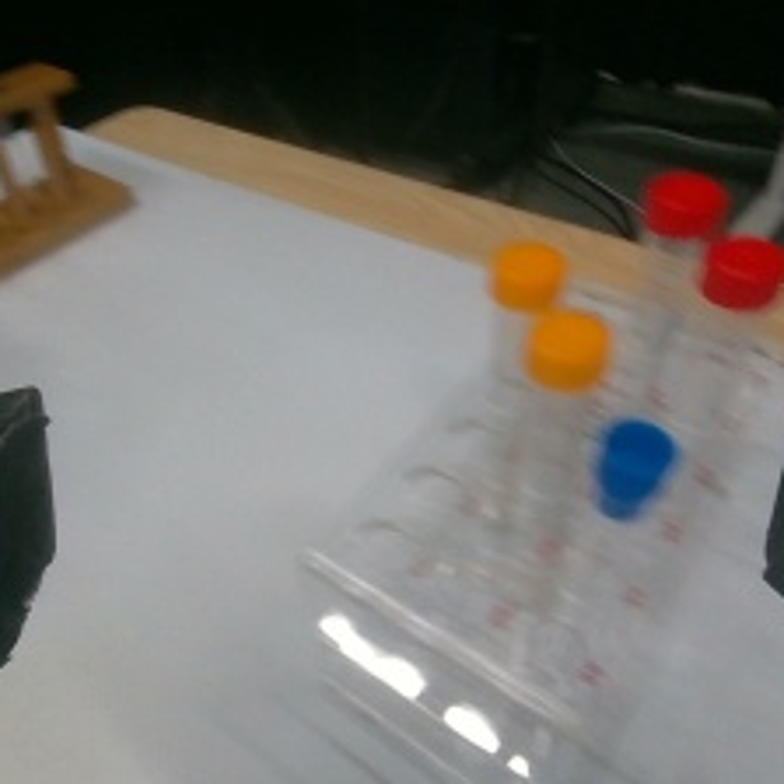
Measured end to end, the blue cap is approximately two centimetres.
